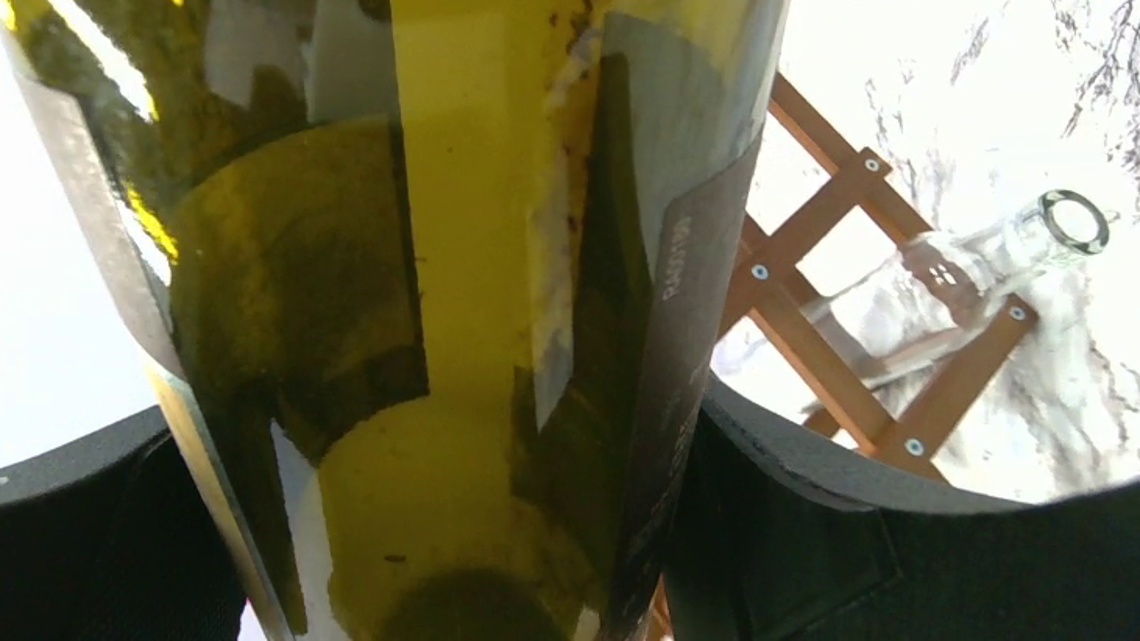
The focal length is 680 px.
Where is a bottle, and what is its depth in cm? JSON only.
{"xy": [928, 298], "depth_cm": 35.0}
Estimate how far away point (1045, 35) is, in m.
0.368
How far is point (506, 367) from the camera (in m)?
0.061
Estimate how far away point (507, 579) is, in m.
0.072
